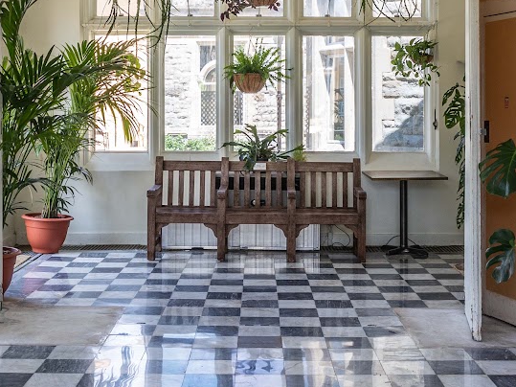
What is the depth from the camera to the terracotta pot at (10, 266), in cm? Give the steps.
Edge pixels: (11, 246), (4, 292)
True size across the view ~ 32.4 cm
Size in the image = sqrt((11 - 4)**2 + (292 - 246)**2) = 47 px
Focal length ~ 890 px
Distance from the camera = focal length * true size / size in the image = 890 * 32.4 / 47 = 613.5 cm
